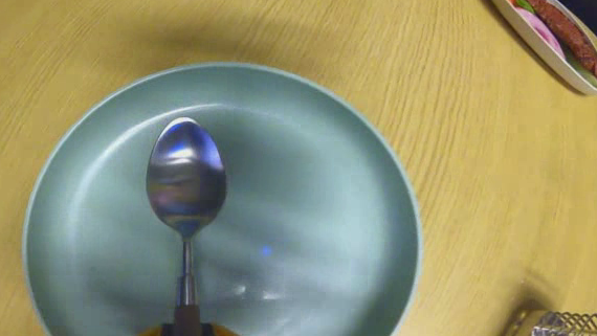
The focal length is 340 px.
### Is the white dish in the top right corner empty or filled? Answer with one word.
Filled

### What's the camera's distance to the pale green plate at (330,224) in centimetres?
17.7

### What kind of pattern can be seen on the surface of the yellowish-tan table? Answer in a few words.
Wood grain lines

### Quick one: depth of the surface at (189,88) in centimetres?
17.4

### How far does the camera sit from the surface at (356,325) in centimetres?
15.9

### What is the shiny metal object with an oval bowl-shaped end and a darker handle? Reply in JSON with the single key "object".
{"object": "spoon"}

